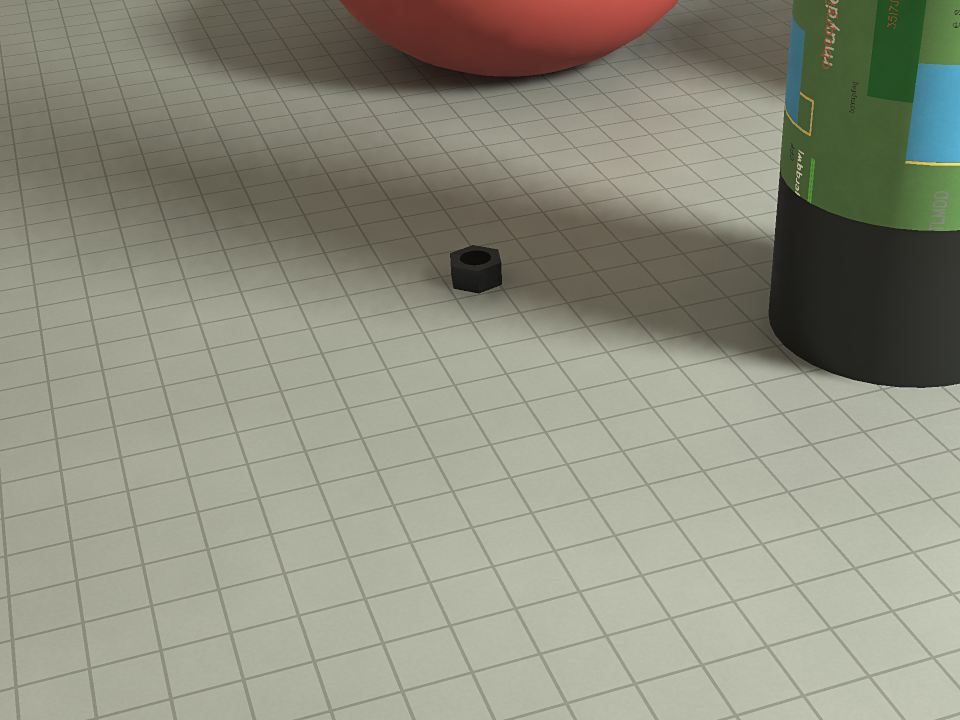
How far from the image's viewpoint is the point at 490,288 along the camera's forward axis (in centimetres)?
36.7

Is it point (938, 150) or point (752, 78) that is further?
point (752, 78)

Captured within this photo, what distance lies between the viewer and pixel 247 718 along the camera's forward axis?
24.3 centimetres

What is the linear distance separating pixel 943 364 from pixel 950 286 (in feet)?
0.067

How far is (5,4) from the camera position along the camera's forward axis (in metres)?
0.592

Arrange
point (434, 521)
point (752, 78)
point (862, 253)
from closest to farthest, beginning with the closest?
point (434, 521) < point (862, 253) < point (752, 78)

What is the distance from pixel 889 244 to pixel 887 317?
1.8cm

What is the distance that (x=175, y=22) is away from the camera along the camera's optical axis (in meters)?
0.563

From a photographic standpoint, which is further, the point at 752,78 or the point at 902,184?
the point at 752,78

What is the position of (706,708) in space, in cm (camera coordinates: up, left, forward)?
(-6.0, -3.9, 24.1)

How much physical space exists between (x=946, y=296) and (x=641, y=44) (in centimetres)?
23.9

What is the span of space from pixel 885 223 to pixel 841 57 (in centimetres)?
3.7

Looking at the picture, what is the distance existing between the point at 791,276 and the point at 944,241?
1.51 inches

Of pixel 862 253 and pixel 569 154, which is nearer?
pixel 862 253

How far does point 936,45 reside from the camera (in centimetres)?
27.9

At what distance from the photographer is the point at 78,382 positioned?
0.337m

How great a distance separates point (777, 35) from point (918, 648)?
0.323 m

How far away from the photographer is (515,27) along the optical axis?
451 millimetres

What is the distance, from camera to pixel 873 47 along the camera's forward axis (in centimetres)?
28.5

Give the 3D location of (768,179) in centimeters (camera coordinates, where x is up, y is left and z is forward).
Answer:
(5.4, -8.6, 41.8)

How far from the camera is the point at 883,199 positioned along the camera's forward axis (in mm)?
299

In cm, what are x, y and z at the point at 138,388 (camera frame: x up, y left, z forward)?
(-0.7, 8.1, 33.4)

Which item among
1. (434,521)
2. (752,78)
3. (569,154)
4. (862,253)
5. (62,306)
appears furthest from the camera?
(752,78)
